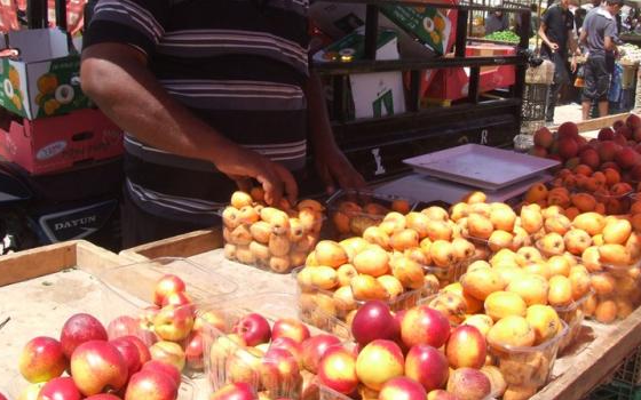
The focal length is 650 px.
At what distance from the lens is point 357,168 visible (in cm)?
342

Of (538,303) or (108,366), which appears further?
(538,303)

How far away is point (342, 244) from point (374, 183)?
129 centimetres

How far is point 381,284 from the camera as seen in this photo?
5.76 ft

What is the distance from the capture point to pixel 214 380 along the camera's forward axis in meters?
1.45

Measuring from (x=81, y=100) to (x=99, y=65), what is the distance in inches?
40.1

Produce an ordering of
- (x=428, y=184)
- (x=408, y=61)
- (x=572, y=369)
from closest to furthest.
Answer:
1. (x=572, y=369)
2. (x=428, y=184)
3. (x=408, y=61)

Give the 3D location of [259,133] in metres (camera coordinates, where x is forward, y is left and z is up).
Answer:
(2.50, 0.23, 0.26)

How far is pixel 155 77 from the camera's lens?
7.41 ft

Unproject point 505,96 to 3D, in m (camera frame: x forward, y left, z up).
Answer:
(5.13, -1.48, 0.83)

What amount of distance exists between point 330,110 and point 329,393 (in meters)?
2.19

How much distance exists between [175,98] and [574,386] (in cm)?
158

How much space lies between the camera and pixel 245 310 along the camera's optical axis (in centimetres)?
167

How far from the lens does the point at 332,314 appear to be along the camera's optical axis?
173 cm

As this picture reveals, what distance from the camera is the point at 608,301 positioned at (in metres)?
2.03

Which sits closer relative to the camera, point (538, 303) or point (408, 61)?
point (538, 303)

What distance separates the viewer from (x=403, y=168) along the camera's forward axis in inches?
146

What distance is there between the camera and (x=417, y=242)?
209 cm

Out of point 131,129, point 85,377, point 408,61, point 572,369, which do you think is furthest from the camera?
point 408,61

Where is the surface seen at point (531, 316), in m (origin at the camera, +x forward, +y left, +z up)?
(1.62, -0.53, -0.29)

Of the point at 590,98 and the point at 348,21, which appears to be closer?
the point at 348,21

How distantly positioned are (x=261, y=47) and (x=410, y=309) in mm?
1218

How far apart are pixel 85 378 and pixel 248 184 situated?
1175mm
